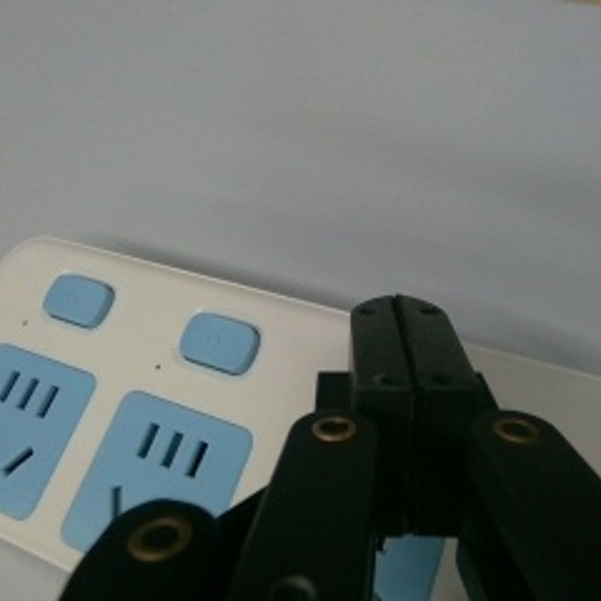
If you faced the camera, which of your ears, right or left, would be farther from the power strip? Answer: left
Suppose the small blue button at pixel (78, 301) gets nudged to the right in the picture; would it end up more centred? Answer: yes
